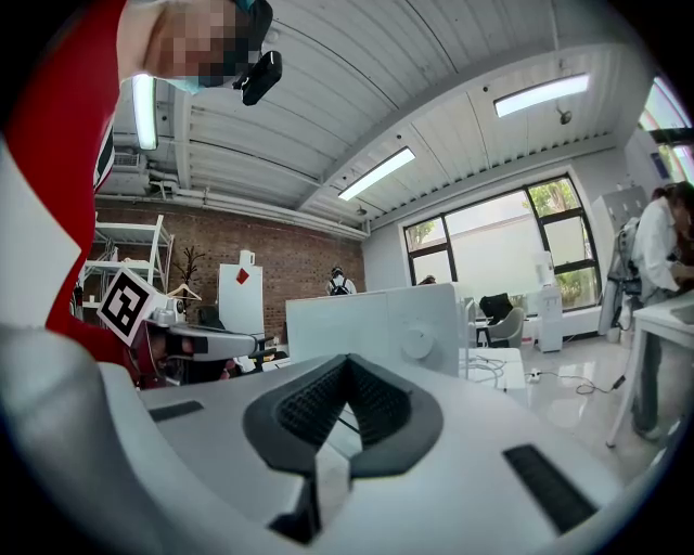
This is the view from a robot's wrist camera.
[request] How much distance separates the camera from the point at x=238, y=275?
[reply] 172.9 centimeters.
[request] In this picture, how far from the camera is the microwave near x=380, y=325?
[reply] Estimated at 23.0 centimeters.
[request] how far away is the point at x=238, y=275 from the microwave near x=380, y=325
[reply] Around 201.2 centimeters, point to point.
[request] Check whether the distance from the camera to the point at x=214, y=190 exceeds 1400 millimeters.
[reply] Yes
